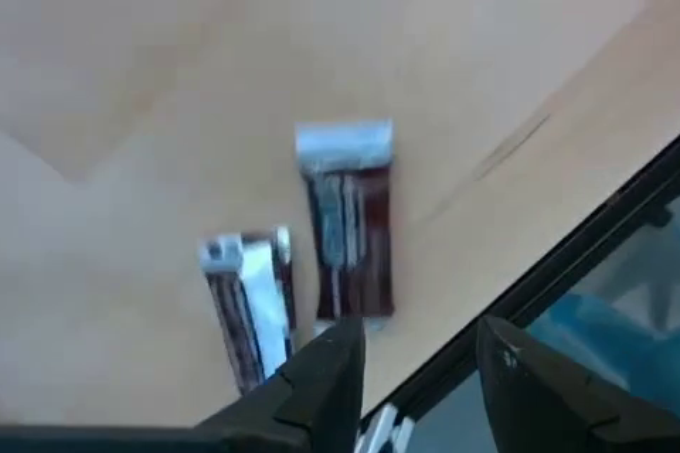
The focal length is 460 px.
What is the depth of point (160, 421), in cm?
18.7
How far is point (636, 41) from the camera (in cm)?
16.4
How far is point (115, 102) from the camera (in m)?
0.14
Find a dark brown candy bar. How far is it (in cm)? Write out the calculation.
Position in the image: (244, 259)
Endpoints: (219, 316), (293, 306)
Size in the image = √((293 - 219)² + (316 - 306)²) = 75 px
Real size ≈ 2.6 cm
Distance = focal length × real size / size in the image = 460 × 2.6 / 75 = 15.9 cm
